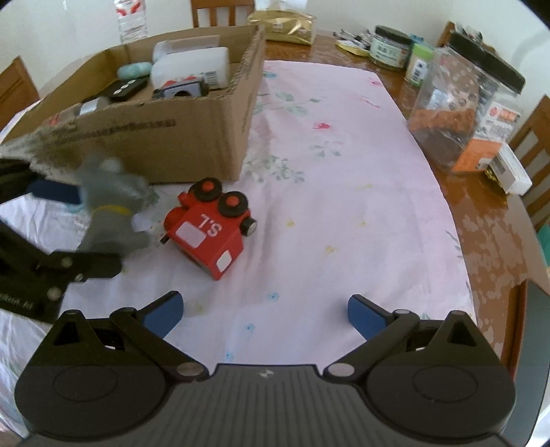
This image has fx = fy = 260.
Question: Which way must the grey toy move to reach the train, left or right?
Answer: Right.

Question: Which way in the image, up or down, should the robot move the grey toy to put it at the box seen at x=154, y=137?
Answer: Up.

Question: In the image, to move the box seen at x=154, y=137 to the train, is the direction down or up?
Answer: Down.

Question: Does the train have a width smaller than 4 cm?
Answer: No.

